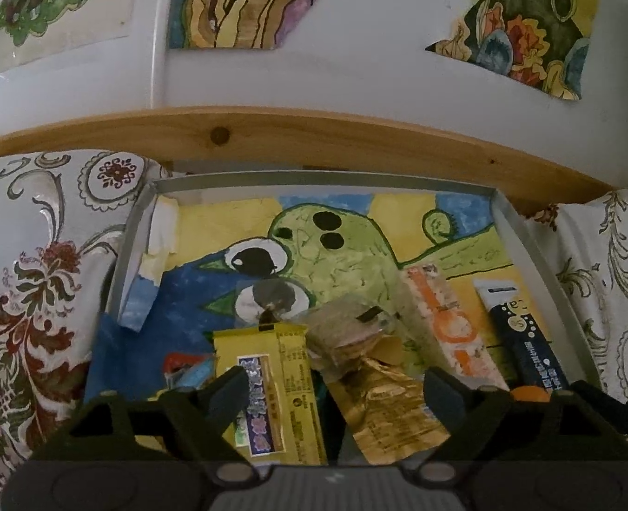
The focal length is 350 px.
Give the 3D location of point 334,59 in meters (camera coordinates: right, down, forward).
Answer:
(0.019, -0.213, 0.330)

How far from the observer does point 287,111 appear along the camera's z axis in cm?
30.3

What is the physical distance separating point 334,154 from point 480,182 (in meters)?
0.159

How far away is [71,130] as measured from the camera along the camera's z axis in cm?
27.9

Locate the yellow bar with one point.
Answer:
[278,394]

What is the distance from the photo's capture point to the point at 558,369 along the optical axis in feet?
0.610

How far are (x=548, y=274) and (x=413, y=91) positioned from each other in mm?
242

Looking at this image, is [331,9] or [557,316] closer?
[557,316]

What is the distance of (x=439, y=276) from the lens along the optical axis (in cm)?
23.5

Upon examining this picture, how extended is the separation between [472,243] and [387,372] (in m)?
0.180

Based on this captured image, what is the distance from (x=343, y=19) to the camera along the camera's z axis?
305 millimetres

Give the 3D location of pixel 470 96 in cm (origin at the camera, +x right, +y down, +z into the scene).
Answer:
(18.1, -19.4, 34.9)

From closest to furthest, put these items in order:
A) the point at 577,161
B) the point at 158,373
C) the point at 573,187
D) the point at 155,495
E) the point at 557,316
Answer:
1. the point at 155,495
2. the point at 158,373
3. the point at 557,316
4. the point at 573,187
5. the point at 577,161

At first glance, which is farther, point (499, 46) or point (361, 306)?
point (499, 46)

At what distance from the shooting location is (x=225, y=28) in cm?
30.2

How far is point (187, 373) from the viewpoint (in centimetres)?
16.7

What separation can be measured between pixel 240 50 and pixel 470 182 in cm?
28.4

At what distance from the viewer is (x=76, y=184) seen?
0.227 metres
